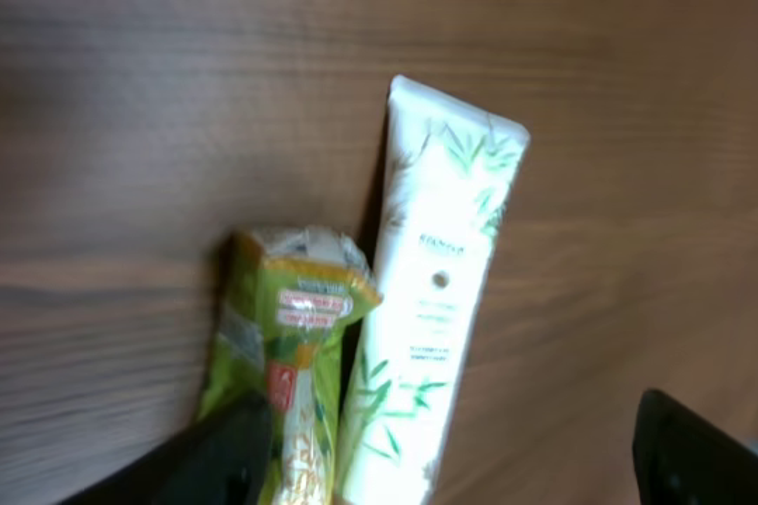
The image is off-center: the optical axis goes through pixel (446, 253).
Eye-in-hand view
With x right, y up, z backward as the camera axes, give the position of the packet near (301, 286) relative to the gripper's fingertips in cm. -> (-4.6, 2.3, -5.3)
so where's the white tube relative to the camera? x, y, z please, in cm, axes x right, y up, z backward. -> (0.6, 4.9, -21.1)
